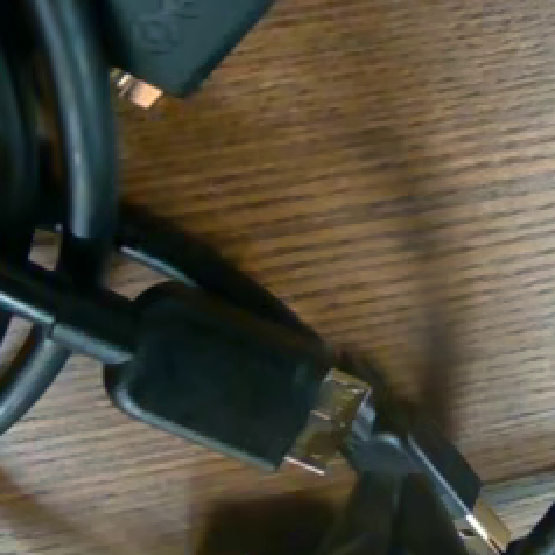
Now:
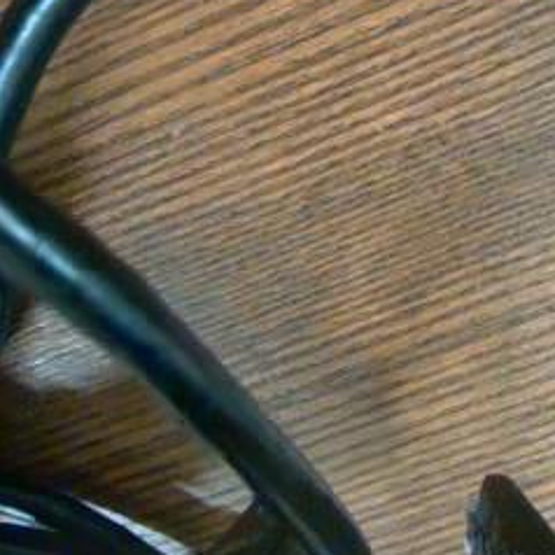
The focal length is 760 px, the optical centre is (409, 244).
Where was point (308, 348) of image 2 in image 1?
[541, 138]
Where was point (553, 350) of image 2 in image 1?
out of view
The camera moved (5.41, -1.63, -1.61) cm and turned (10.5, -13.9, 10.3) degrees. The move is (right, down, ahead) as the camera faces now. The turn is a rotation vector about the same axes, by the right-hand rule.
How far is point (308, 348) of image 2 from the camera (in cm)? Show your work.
Match in image 1: (541, 138)
Lens distortion: small
With the camera's turn undone = (541, 138) rotated by (-10.5, 13.9, -10.3) degrees = (730, 235)
Shift in x = 730 − 308 = 422 px
Pixels from centre = 730 − 409 = 321 px
Depth = (focal length × move right − pixels from centre × move ahead) / shift = (760 × 5.41 − 321 × (-1.61)) / 422 = (4111.6 − (-516.81)) / 422 = 4628.41 / 422 = 11.0 cm
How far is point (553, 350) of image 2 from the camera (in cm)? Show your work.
Match in image 1: out of view, so can't triangulate
Estimated depth ≈ 10.9 cm
